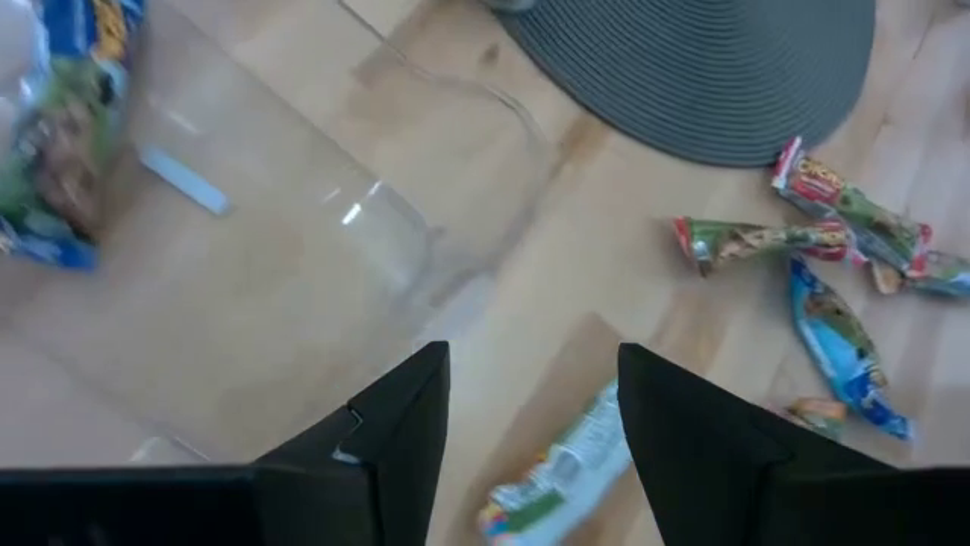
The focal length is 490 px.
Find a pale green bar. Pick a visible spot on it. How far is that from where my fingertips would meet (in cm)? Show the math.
Where the fingertips would meet: at (534, 363), depth: about 11.0 cm
Pale green bar: at (569, 461), depth: about 22.9 cm
Ahead = object depth - fingertip depth = 22.9 - 11.0 = 11.9 cm
Right of the fingertips: about 2.7 cm
Down from the fingertips: about 6.7 cm
Distance = sqrt(ahead^2 + right^2 + down^2) = sqrt(11.9^2 + 2.7^2 + 6.7^2) = 13.9 cm
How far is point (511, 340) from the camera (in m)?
0.256
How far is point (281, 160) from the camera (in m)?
0.234
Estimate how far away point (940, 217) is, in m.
0.391
